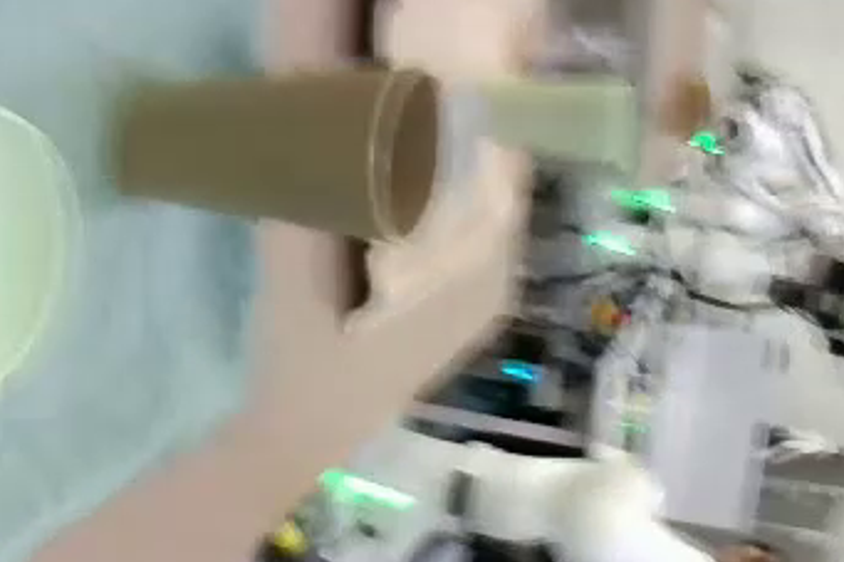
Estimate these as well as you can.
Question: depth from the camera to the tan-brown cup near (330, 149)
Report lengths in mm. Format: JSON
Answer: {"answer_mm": 382}

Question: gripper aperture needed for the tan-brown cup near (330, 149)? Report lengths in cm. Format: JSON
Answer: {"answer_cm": 6.8}

